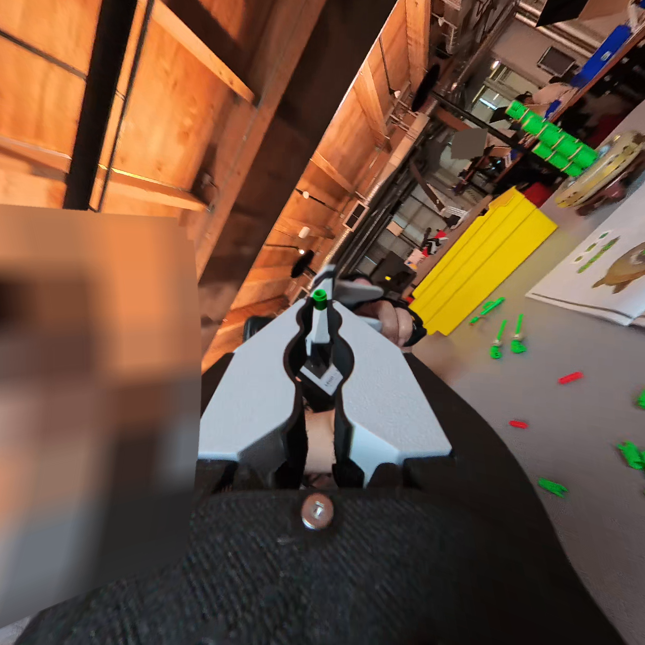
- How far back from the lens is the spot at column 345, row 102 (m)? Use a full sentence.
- From the lens, the spot at column 345, row 102 is about 4.44 m away.
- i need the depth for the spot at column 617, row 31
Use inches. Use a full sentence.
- From where the picture was taken, the spot at column 617, row 31 is about 72 in away.
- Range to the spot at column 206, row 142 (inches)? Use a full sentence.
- From the viewpoint of this photo, the spot at column 206, row 142 is 117 in away.
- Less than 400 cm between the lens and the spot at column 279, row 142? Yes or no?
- yes
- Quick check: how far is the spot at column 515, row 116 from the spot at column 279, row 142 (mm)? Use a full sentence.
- The estimated distance from the spot at column 279, row 142 to the spot at column 515, row 116 is 3423 mm.
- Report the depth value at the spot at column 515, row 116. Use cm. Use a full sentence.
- The spot at column 515, row 116 lies at roughly 39 cm from the camera.
